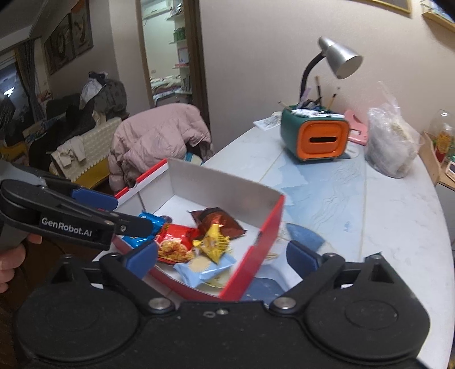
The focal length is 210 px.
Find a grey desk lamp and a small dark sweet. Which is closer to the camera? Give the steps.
Grey desk lamp: pixel (343, 60), depth: about 50.8 cm
Small dark sweet: pixel (212, 215), depth: about 37.5 cm
Depths: 37.5 < 50.8
Answer: small dark sweet
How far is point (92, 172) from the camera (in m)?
1.548
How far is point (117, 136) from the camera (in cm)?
97.0
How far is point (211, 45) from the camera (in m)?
1.004
